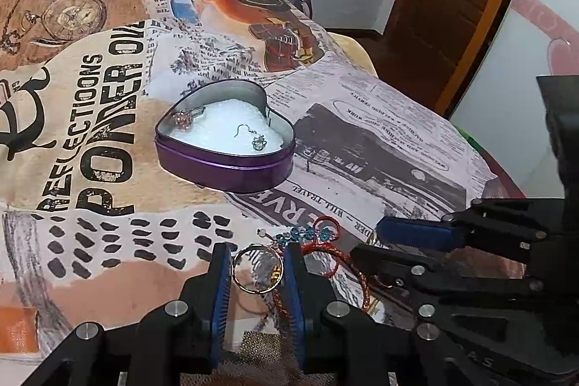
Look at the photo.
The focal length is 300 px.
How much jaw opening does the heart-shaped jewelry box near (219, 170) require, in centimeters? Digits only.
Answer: 9.9
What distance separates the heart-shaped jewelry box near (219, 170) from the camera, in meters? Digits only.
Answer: 0.197
